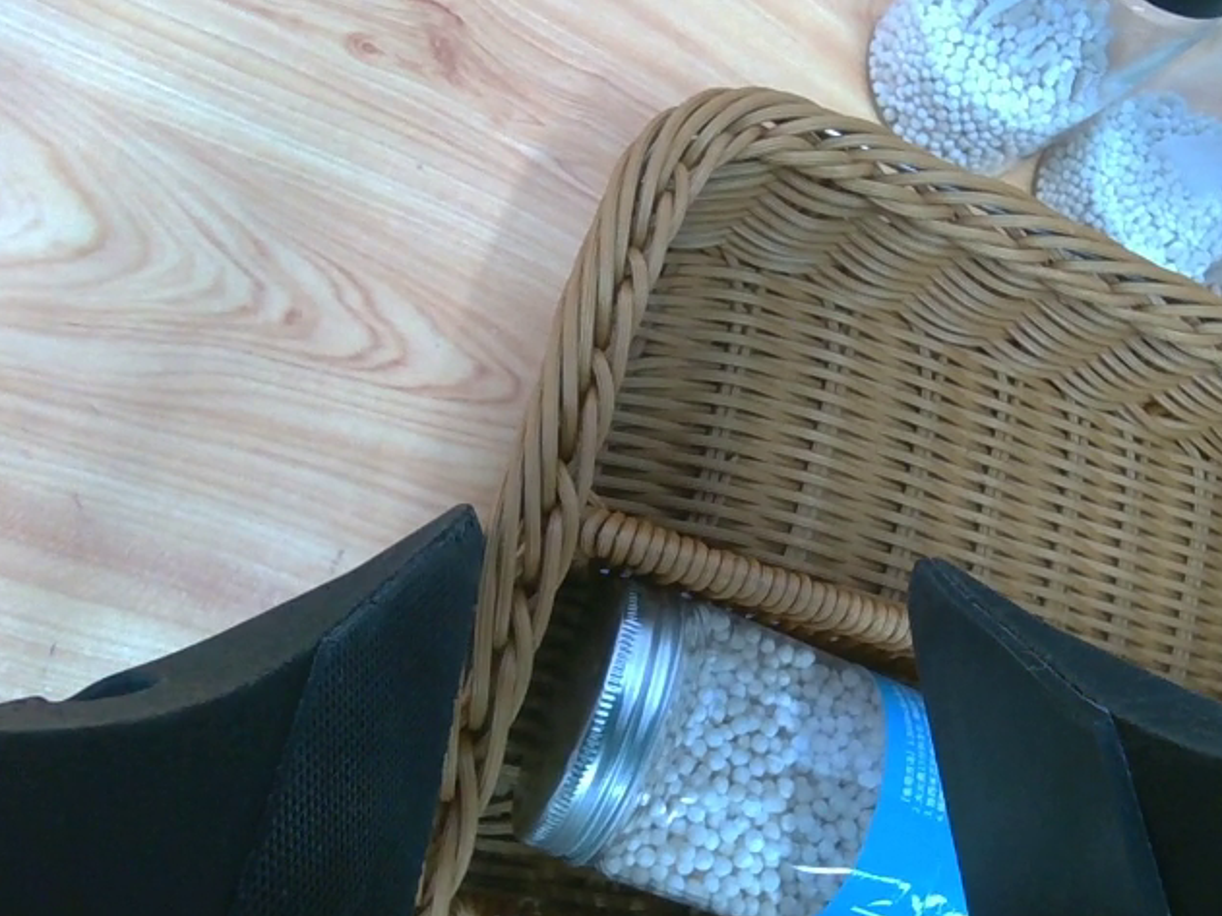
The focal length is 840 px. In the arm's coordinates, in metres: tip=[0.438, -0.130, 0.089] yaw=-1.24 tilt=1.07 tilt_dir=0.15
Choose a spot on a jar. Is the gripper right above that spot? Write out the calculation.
Jar: pixel (729, 781)
Spot straight below the gripper: (693, 571)
Error right in the picture ≈ 0.008 m
Error up in the picture ≈ -0.040 m
Picture right, in the arm's axes = (cos(yaw), sin(yaw)) = (cos(-1.24), sin(-1.24)) = (0.325, -0.946)
Picture up, in the arm's axes = (-sin(yaw), cos(yaw)) = (0.946, 0.325)
Move = error right * picture right + error up * picture up = 0.008 * (0.325, -0.946) + (-0.040) * (0.946, 0.325) = (-0.035, -0.021) m
New position = tip + move = (0.438, -0.130) + (-0.035, -0.021) = (0.403, -0.151) m
Distance to move = sqrt((-0.035)^2 + (-0.021)^2) = 0.041 m
Lined up (within 0.02 m)? 0.041 >= 0.02, so no
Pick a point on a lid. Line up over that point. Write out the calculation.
Lid: pixel (574, 796)
Spot straight below the gripper: (693, 571)
Error right in the picture ≈ -0.021 m
Error up in the picture ≈ -0.040 m
Picture right, in the arm's axes = (cos(yaw), sin(yaw)) = (cos(-1.24), sin(-1.24)) = (0.325, -0.946)
Picture up, in the arm's axes = (-sin(yaw), cos(yaw)) = (0.946, 0.325)
Move = error right * picture right + error up * picture up = -0.021 * (0.325, -0.946) + (-0.040) * (0.946, 0.325) = (-0.045, 0.007) m
New position = tip + move = (0.438, -0.130) + (-0.045, 0.007) = (0.393, -0.123) m
Distance to move = sqrt((-0.045)^2 + 0.007^2) = 0.046 m
Lined up already (within 0.02 m)? 0.046 >= 0.02, so no
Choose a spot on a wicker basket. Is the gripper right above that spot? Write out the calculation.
Wicker basket: pixel (876, 378)
Spot straight below the gripper: (693, 571)
Error right in the picture ≈ 0.066 m
Error up in the picture ≈ 0.058 m
Picture right, in the arm's axes = (cos(yaw), sin(yaw)) = (cos(-1.24), sin(-1.24)) = (0.325, -0.946)
Picture up, in the arm's axes = (-sin(yaw), cos(yaw)) = (0.946, 0.325)
Move = error right * picture right + error up * picture up = 0.066 * (0.325, -0.946) + 0.058 * (0.946, 0.325) = (0.076, -0.044) m
New position = tip + move = (0.438, -0.130) + (0.076, -0.044) = (0.514, -0.174) m
Distance to move = sqrt(0.076^2 + (-0.044)^2) = 0.088 m
Lined up (within 0.02 m)? 0.088 >= 0.02, so no
